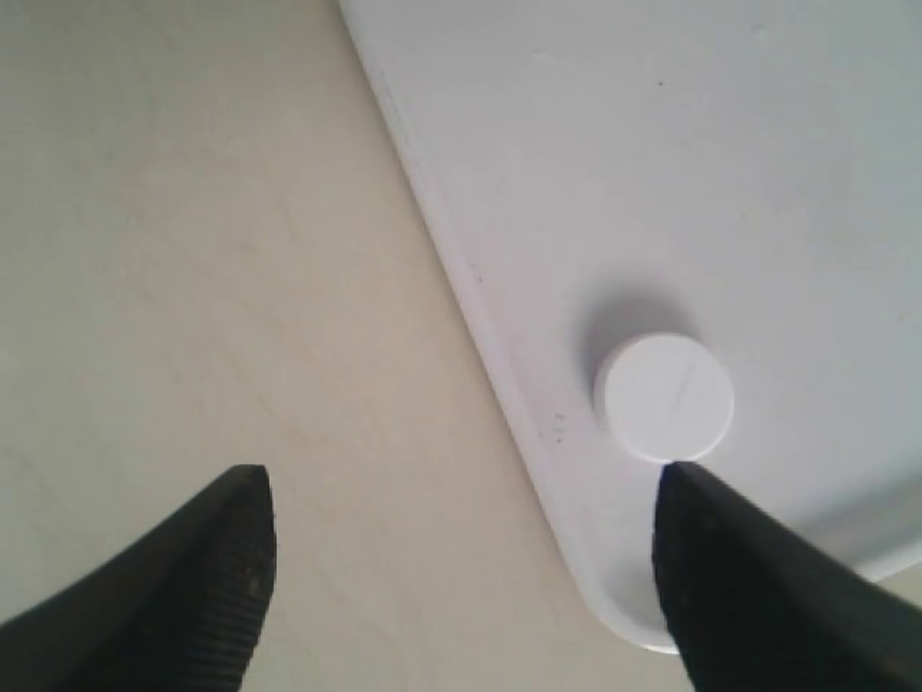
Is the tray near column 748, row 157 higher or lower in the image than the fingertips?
The tray near column 748, row 157 is higher in the image.

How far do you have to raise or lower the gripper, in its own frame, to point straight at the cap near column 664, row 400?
The TCP, moving up or down in gripper coordinates to center on the cap near column 664, row 400, needs to go 22 mm down.

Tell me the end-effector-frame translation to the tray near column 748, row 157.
Go 93 mm right, 42 mm up and 131 mm forward.

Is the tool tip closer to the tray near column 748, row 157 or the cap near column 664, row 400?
The cap is closer.

